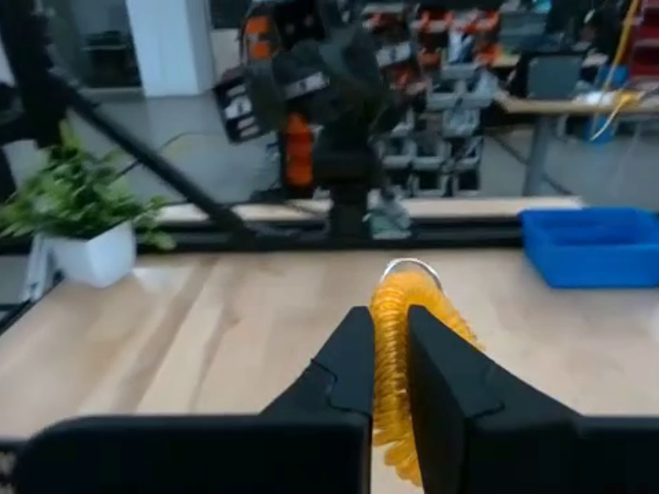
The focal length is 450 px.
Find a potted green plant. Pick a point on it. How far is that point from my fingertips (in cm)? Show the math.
Where the fingertips would meet: at (385, 324), depth ≈ 10.9 cm
Potted green plant: at (73, 205), depth ≈ 46.8 cm
Ahead = object depth - fingertip depth = 46.8 - 10.9 = 35.9 cm
Right of the fingertips ≈ -29.6 cm
Down from the fingertips ≈ -6.5 cm
Distance = sqrt(ahead^2 + right^2 + down^2) = sqrt(35.9^2 + (-29.6)^2 + (-6.5)^2) = 47.0 cm
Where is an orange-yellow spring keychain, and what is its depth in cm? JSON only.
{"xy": [409, 287], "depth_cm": 11.9}
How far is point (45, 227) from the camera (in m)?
0.475
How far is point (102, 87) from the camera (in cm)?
485.1
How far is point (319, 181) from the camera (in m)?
0.572
